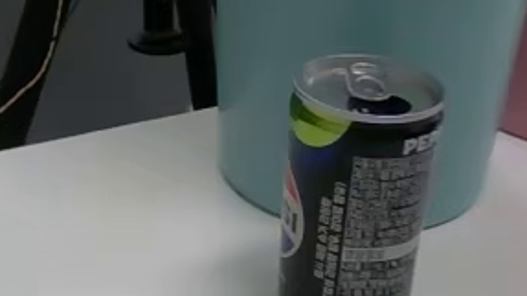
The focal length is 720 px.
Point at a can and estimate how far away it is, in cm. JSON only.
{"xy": [360, 149], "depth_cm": 22.8}
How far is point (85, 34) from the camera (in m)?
2.924
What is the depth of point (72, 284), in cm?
29.9
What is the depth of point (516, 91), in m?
0.450
